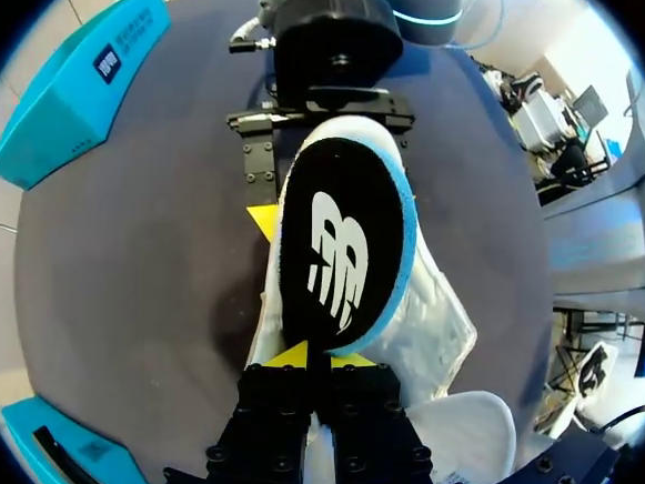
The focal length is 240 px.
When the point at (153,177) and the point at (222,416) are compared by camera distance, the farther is the point at (153,177).
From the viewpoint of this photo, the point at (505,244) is 23 cm away.
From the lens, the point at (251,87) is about 23 cm away.
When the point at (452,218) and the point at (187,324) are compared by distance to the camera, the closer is the point at (187,324).
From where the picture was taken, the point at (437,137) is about 24 cm away.
